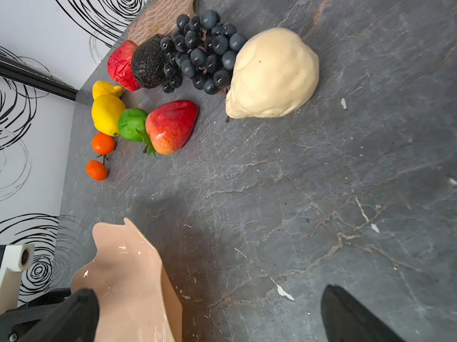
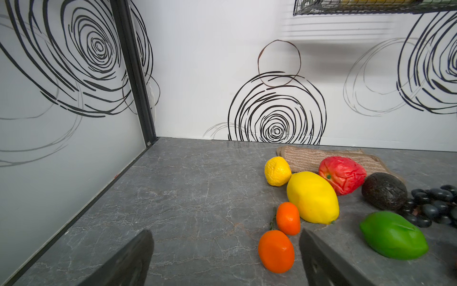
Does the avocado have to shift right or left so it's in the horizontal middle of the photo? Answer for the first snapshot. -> right
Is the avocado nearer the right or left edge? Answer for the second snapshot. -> right
